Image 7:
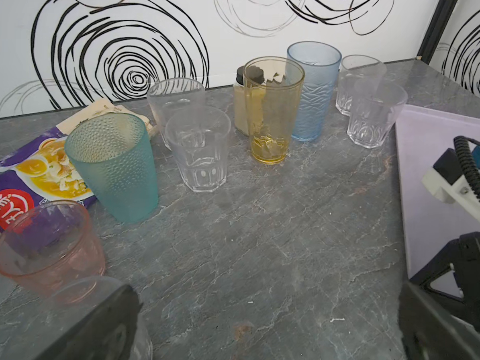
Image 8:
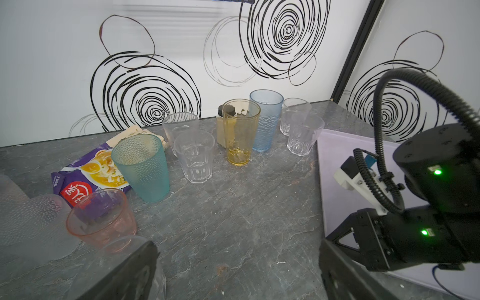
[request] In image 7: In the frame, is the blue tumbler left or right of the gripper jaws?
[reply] left
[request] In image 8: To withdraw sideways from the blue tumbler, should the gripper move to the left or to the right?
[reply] right
